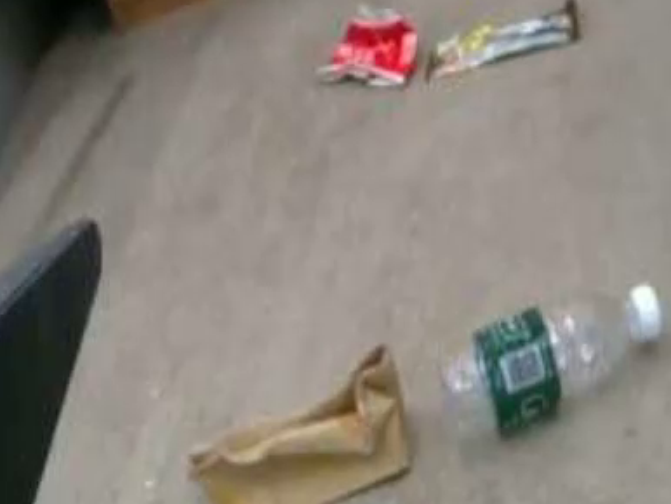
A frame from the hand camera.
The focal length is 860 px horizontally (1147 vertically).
How far back from the lens is pixel (287, 433)? Measure in metres. Answer in a sentence.

That's 0.716 m.

How far back from the lens is pixel (339, 6)? Measure in metres. Answer in a sentence.

That's 1.442 m.

How far back from the lens is pixel (362, 284)? Measure in metres. Answer in a sentence.

That's 0.909 m.

How far back from the lens is pixel (419, 179)? Measure in metres. Answer in a sentence.

That's 0.998 m.

How far back from the lens is pixel (355, 501)? Measure in metres. Answer in a sentence.

That's 0.718 m.

How far back from the lens is pixel (433, 235)? Measure in metres. Answer in a sentence.

That's 0.917 m.

How far is pixel (355, 501) located from pixel (287, 433)? Measure in metres. Tell me briefly.

Estimated: 0.069 m.

Estimate the distance from the camera to pixel (14, 428). Measure in metres. Tell me briefly.

Looks like 0.103 m.

